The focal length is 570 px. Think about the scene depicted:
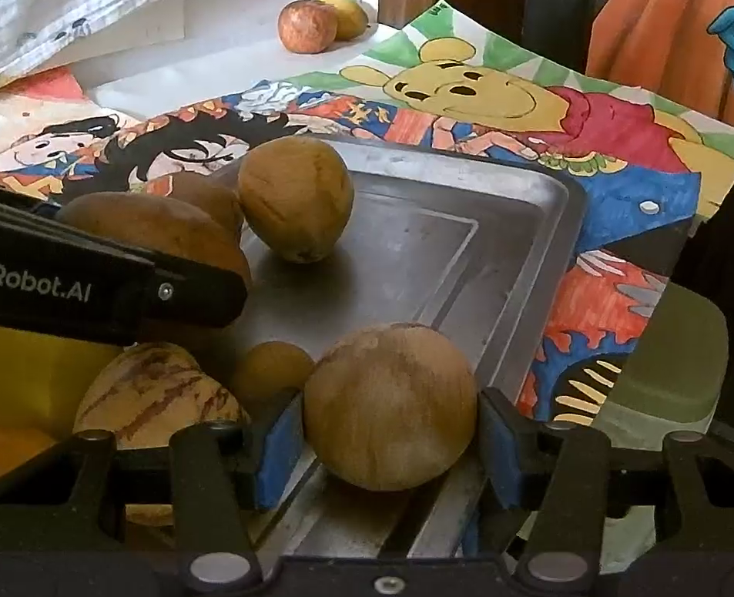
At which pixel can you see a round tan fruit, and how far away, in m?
(392,404), 0.127 m

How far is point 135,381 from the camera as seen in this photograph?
0.141 m

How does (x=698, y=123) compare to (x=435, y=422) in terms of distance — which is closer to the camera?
(x=435, y=422)

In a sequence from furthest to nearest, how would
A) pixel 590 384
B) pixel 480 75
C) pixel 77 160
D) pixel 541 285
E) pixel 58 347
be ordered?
pixel 480 75
pixel 77 160
pixel 541 285
pixel 590 384
pixel 58 347

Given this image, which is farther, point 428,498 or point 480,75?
point 480,75

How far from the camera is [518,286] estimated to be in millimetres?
235

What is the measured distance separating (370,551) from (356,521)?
1.1 centimetres

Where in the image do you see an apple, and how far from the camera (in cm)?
(307, 25), 54.0 cm

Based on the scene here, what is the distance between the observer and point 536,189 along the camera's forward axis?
11.71 inches

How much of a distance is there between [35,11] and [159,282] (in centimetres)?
41.7

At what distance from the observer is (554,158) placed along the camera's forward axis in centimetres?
32.0

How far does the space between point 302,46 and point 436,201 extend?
13.48 inches

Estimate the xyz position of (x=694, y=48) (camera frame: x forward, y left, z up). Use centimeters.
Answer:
(60.1, -41.9, 31.6)

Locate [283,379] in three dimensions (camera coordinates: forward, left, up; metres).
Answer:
(0.174, 0.026, -0.025)

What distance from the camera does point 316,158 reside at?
246 mm

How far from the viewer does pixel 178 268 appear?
0.142 metres

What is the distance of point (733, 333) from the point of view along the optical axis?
2.523 feet

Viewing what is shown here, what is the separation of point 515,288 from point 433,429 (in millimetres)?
126

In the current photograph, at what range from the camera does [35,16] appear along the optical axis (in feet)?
1.273
